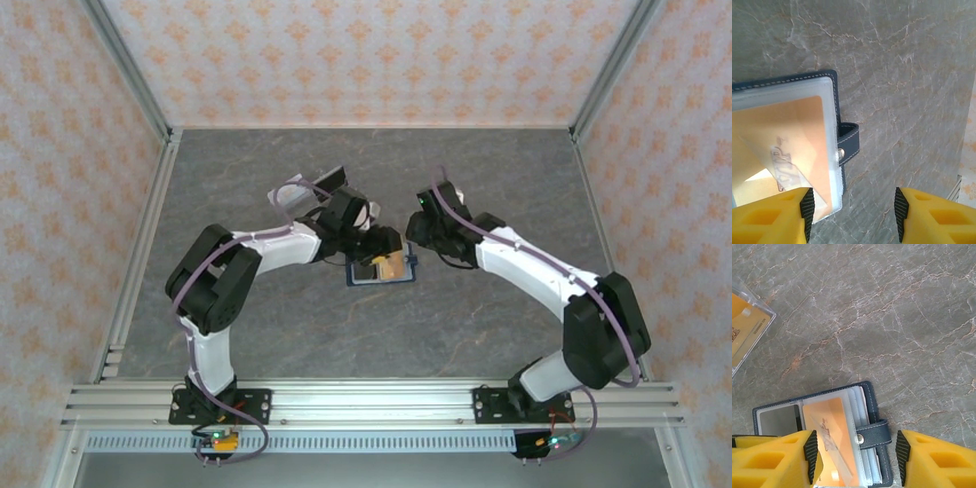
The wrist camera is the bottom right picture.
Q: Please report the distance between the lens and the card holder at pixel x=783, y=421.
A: Approximately 23.3 cm.
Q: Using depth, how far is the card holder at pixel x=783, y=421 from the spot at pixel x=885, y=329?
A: Approximately 15.8 cm.
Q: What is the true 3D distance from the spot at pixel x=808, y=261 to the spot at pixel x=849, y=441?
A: Approximately 22.3 cm.
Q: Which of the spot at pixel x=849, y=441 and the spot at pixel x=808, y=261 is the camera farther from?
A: The spot at pixel x=808, y=261.
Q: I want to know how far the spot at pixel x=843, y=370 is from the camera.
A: Approximately 22.2 cm.
